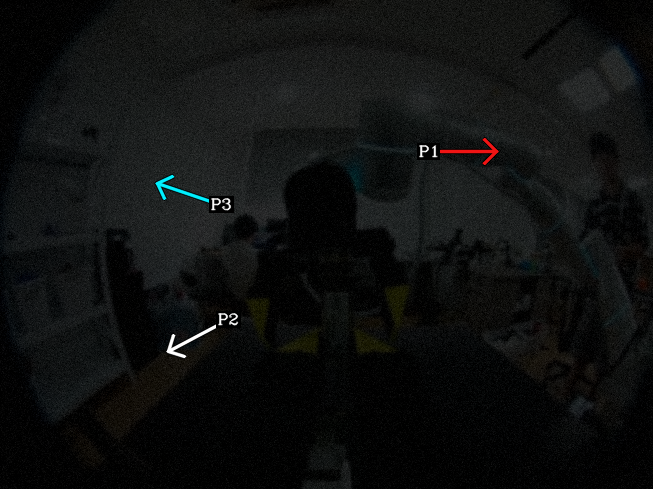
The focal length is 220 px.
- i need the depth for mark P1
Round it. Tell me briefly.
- Roughly 0.3 m from the viewpoint.
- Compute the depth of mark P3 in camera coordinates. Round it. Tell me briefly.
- The depth is 1.5 m.
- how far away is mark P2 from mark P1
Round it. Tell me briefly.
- roughly 2.2 m
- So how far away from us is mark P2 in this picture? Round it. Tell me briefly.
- Maybe 1.2 m.
